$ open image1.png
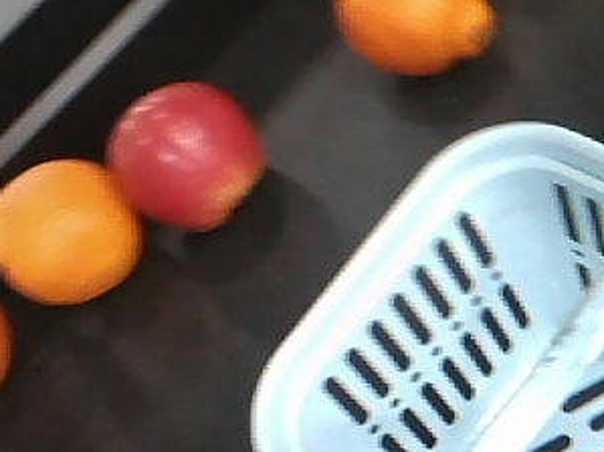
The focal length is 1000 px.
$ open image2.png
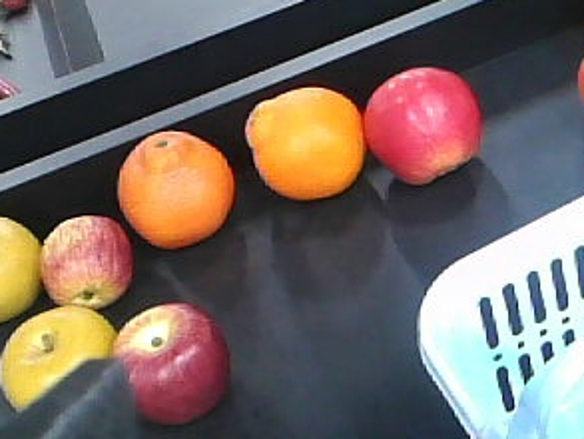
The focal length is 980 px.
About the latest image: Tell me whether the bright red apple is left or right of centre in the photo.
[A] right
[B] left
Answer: [A] right
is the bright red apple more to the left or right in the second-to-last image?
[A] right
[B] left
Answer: [B] left
